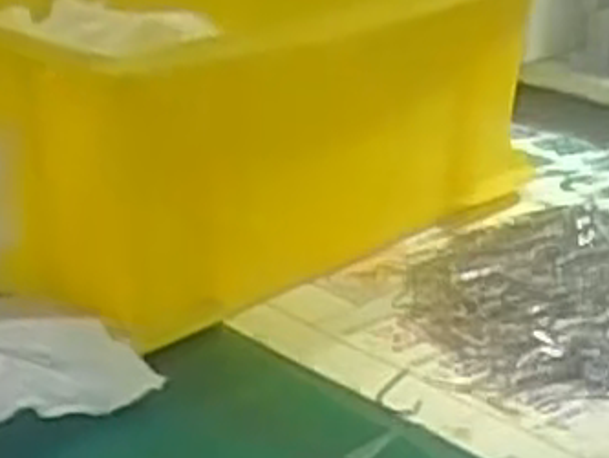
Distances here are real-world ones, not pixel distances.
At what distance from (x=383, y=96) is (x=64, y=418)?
0.405ft

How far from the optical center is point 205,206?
31.3 centimetres

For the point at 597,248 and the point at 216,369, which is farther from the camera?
the point at 597,248

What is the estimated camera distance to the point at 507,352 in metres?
0.307

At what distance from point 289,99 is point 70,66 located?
52 millimetres

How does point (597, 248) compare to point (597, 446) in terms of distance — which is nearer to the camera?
point (597, 446)

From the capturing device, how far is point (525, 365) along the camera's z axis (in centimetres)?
30.4

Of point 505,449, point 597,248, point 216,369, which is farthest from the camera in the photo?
point 597,248

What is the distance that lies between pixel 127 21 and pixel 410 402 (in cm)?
17.3

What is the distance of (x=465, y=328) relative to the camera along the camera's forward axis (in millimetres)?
319

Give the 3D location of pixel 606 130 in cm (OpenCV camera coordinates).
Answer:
(10.0, -3.2, 45.4)

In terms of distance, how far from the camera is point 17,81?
0.296 m

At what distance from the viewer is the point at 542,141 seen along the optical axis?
1.514 feet

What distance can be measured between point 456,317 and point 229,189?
63 millimetres

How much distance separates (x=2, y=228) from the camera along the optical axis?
0.314 meters

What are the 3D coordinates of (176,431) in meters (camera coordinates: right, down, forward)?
(-0.027, 0.043, 0.277)

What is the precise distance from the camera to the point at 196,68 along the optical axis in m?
0.284

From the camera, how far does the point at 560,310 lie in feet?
1.046

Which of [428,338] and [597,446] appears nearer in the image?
[597,446]

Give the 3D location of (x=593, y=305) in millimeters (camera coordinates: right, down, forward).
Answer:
(68, 18, 319)

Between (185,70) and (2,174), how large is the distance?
0.184ft

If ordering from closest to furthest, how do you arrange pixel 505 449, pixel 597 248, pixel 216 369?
pixel 505 449
pixel 216 369
pixel 597 248
